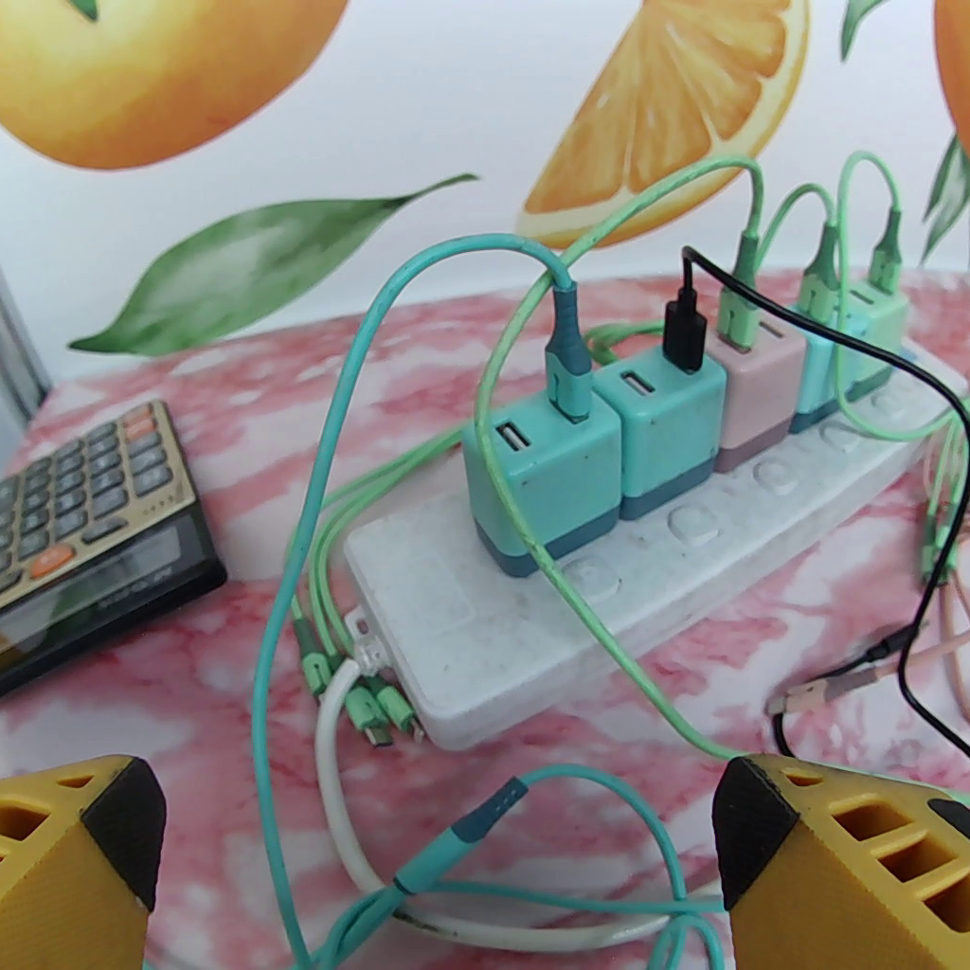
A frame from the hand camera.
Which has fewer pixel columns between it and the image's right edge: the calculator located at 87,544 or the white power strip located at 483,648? the white power strip
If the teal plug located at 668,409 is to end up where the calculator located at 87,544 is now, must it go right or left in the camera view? left
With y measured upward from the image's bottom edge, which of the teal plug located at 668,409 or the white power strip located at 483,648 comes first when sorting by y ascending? the white power strip
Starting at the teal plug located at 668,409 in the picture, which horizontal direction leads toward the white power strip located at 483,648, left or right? left
